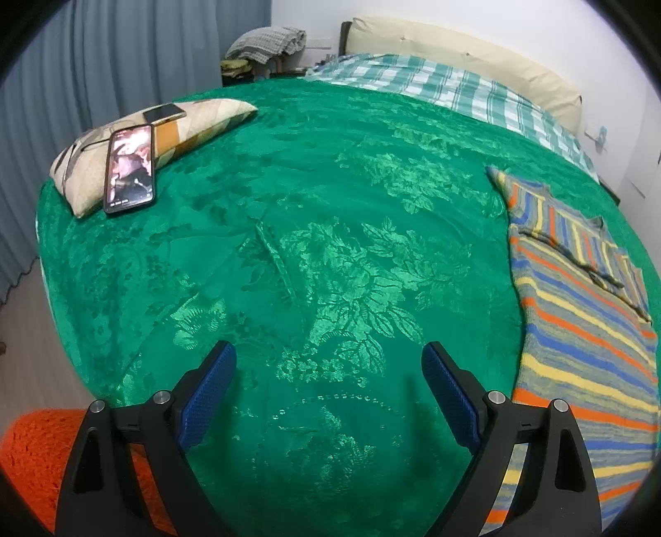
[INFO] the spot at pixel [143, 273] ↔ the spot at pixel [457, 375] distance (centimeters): 21.6
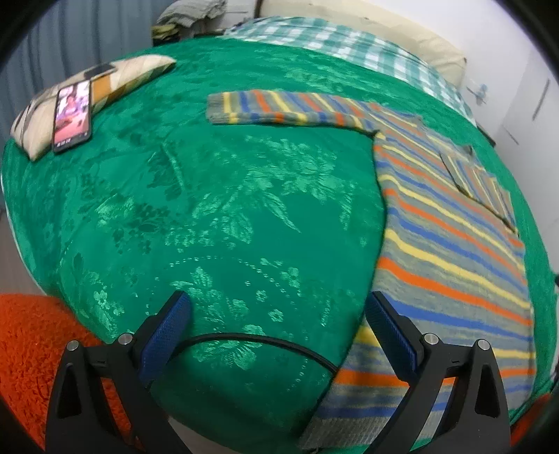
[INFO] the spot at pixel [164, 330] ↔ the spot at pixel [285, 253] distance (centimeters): 9.1
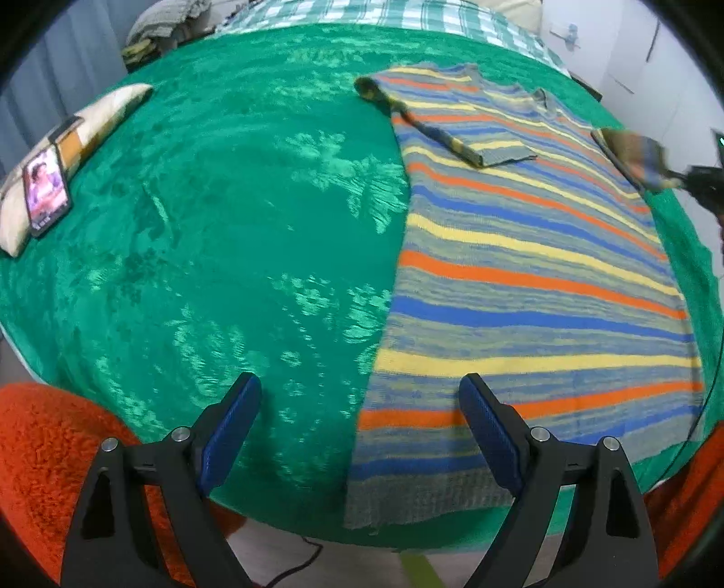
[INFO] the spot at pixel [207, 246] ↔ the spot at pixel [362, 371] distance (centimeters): 11.8
